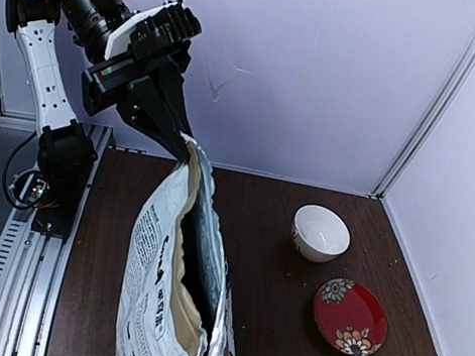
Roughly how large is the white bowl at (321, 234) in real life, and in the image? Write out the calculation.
Actual span ≈ 11.5 cm
Edge pixels: (297, 212), (339, 255)
Apparent span = √((339 - 297)² + (255 - 212)²) = 60 px
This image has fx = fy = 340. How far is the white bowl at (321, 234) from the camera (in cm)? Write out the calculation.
Depth = focal length × actual span / apparent span = 340 × 11.5 / 60 = 65.2 cm
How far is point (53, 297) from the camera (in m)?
0.45
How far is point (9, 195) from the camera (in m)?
0.53
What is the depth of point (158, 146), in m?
0.75
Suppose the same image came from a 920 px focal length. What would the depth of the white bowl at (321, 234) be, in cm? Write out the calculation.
Depth = focal length × actual span / apparent span = 920 × 11.5 / 60 = 176.3 cm
